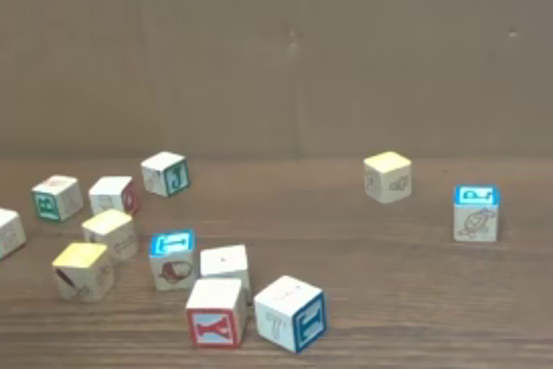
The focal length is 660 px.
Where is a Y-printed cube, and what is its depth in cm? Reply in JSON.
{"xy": [290, 299], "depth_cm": 38.7}
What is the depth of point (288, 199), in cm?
57.3
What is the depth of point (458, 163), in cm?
59.4
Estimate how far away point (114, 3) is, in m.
0.646
